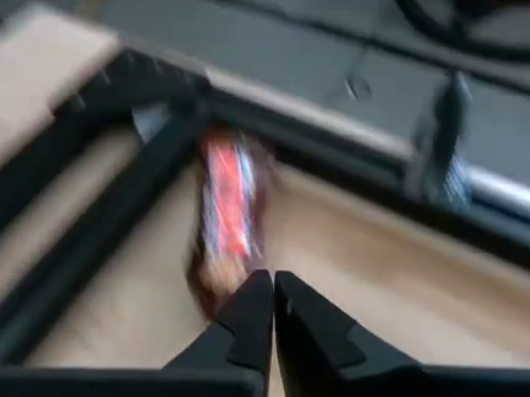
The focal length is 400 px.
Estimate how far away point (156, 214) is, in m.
0.20
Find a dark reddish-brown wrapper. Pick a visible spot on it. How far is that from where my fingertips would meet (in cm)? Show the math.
Where the fingertips would meet: at (275, 291), depth ≈ 11.0 cm
Dark reddish-brown wrapper: at (234, 156), depth ≈ 17.8 cm
Forward = object depth − fingertip depth = 17.8 − 11.0 = 6.8 cm
Right of the fingertips ≈ -1.2 cm
Down from the fingertips ≈ -4.8 cm
Total distance = √(forward² + right² + down²) = √(6.8² + (-1.2)² + (-4.8)²) = 8.4 cm
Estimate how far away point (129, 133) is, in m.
0.21
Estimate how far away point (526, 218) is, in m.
0.17
